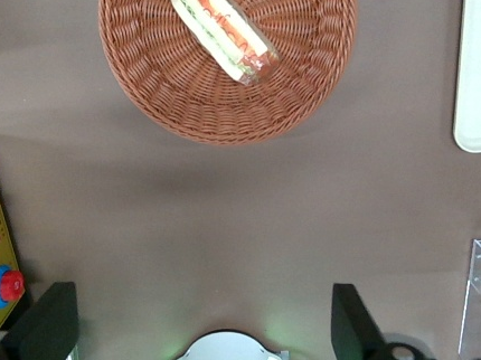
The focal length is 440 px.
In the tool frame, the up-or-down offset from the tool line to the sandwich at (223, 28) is 13.0 cm up.
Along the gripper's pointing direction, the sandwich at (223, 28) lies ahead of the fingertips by 31.5 cm.
